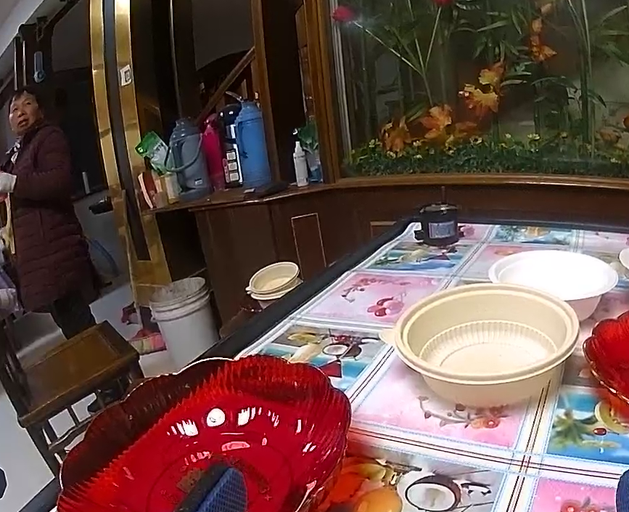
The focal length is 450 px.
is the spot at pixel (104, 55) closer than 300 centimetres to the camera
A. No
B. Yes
B
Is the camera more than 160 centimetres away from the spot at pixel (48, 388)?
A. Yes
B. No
B
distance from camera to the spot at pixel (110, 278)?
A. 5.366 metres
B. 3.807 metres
B
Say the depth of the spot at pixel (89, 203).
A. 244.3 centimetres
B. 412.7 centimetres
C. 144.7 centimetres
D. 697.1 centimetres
B
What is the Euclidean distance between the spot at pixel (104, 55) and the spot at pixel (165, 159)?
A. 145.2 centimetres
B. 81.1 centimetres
B
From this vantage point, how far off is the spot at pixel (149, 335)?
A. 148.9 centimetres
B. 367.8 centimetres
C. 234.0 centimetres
C
